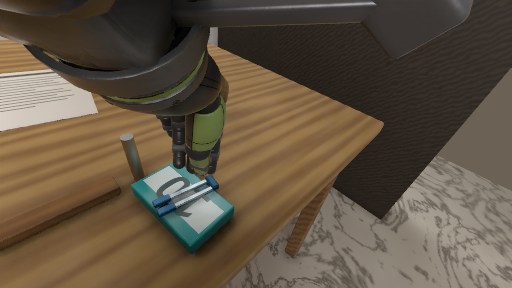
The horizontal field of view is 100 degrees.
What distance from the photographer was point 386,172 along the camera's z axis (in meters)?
1.080

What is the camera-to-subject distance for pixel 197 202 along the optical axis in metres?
0.290

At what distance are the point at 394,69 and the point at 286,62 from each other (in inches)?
21.84

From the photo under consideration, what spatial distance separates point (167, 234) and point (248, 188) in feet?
0.431

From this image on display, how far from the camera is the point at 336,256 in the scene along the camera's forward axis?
3.325ft

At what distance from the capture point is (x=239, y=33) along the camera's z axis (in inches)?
55.59

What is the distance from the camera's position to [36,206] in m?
0.281

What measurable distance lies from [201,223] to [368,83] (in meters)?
0.993

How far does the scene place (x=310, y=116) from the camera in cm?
55.5

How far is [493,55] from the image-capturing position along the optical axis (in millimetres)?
692

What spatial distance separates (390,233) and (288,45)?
1152mm

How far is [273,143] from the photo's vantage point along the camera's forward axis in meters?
0.448

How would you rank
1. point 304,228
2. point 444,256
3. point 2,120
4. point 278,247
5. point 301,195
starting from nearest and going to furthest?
1. point 301,195
2. point 2,120
3. point 304,228
4. point 278,247
5. point 444,256

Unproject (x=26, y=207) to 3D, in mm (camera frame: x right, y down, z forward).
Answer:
(-296, 82, 279)

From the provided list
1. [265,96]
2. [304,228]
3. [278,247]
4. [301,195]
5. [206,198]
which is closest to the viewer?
[206,198]

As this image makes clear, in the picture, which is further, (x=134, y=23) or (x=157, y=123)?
(x=157, y=123)

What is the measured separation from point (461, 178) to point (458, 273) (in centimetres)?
85.8

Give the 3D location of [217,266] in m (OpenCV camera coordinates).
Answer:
(-0.045, 0.143, 0.252)

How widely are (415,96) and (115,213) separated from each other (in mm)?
1061

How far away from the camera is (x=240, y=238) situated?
0.922 ft

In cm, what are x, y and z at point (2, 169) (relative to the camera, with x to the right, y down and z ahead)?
(-37.5, 3.8, 31.9)

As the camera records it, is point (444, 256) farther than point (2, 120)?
Yes

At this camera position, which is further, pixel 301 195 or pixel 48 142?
pixel 48 142
